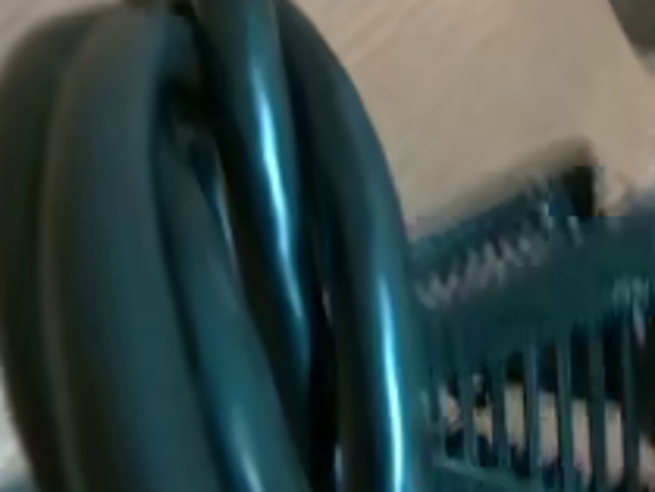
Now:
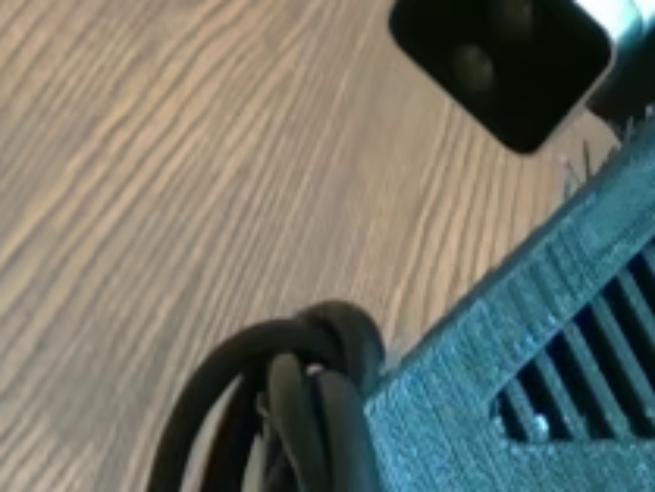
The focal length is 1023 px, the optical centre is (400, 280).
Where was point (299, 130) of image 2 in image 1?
[549, 18]
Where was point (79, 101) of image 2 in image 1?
out of view
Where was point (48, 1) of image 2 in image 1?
out of view
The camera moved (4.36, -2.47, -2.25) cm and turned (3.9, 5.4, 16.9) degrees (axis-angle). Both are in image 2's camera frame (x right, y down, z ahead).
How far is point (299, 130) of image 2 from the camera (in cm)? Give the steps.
Match in image 1: (549, 18)
Lens distortion: small
Without the rotation = (549, 18) rotated by (-3.9, -5.4, -16.9) degrees = (381, 74)
Parallax in x = 381 - 299 = 82 px
Pixels from centre = 381 - 400 = -19 px
Depth = (focal length × move right - pixels from centre × move ahead) / parallax = (1023 × 4.36 - (-19) × (-2.25)) / 82 = (4460.28 - 42.75) / 82 = 4417.53 / 82 = 53.9 cm
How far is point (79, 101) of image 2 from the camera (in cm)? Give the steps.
Match in image 1: out of view, so can't triangulate
Estimated depth ≈ 47.8 cm
